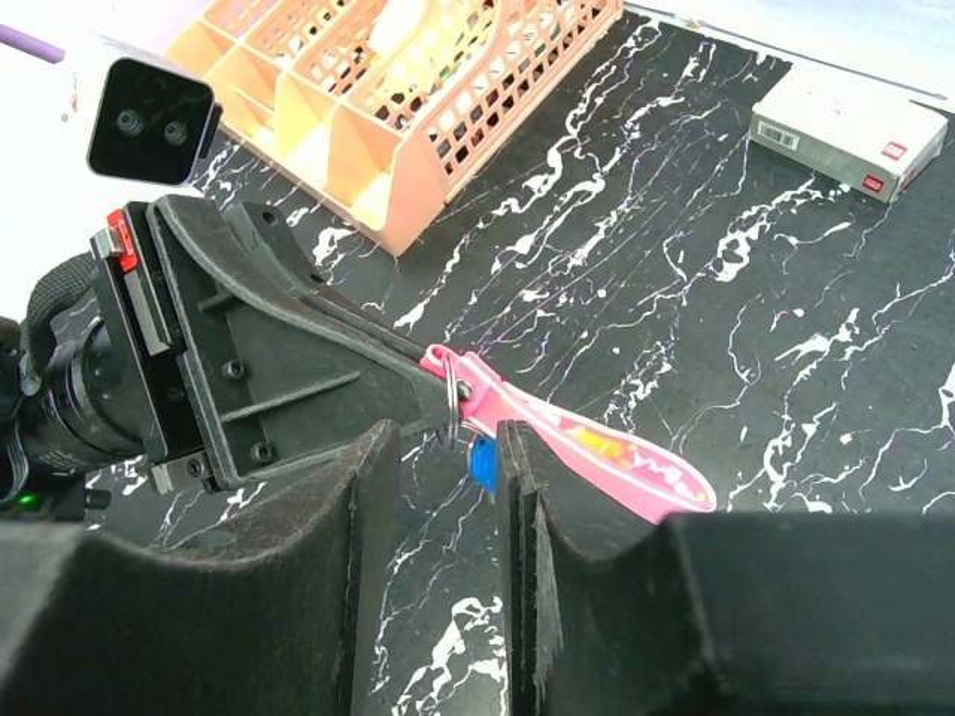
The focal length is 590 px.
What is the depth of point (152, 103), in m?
0.199
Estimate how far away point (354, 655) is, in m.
0.086
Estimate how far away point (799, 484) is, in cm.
36.3
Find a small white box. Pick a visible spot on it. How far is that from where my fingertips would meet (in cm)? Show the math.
Where the fingertips would meet: at (446, 429), depth ≈ 14.9 cm
Small white box: at (870, 140), depth ≈ 39.7 cm
Ahead = object depth - fingertip depth = 39.7 - 14.9 = 24.8 cm
Right of the fingertips ≈ 27.6 cm
Down from the fingertips ≈ -16.9 cm
Total distance = sqrt(ahead^2 + right^2 + down^2) = sqrt(24.8^2 + 27.6^2 + (-16.9)^2) = 40.8 cm
